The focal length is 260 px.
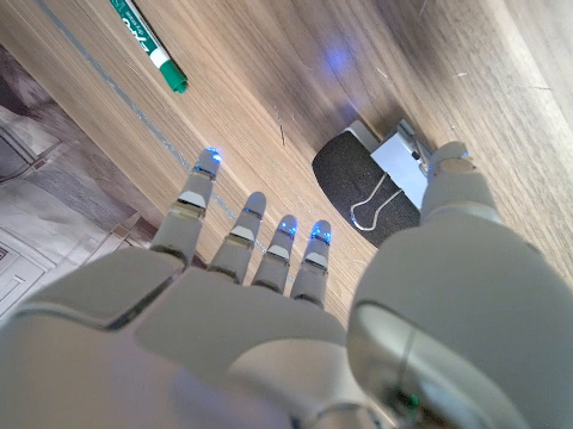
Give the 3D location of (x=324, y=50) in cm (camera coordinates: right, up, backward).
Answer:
(2.6, 10.6, -18.9)

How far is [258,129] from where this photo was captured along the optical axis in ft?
0.890

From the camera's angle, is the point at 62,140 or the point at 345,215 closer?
the point at 345,215

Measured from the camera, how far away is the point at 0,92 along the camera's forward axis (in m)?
0.518

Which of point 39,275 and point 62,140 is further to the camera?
point 62,140

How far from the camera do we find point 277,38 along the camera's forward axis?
0.204 metres

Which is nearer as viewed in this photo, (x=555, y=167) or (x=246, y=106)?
(x=555, y=167)

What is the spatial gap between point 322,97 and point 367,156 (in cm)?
5.9

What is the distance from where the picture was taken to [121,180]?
572 millimetres

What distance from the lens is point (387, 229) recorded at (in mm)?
212

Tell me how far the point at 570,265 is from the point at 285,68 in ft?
0.790

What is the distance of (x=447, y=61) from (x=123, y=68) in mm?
366

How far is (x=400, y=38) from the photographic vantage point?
16.0 cm

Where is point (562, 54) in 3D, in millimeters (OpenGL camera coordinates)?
(131, 70, -127)

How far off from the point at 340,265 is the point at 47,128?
62.1cm

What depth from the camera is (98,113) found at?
0.471 metres

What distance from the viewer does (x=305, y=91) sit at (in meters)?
0.217

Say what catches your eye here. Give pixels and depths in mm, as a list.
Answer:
- green marker [149, 44]: 268 mm
- paper clamp [380, 185]: 191 mm
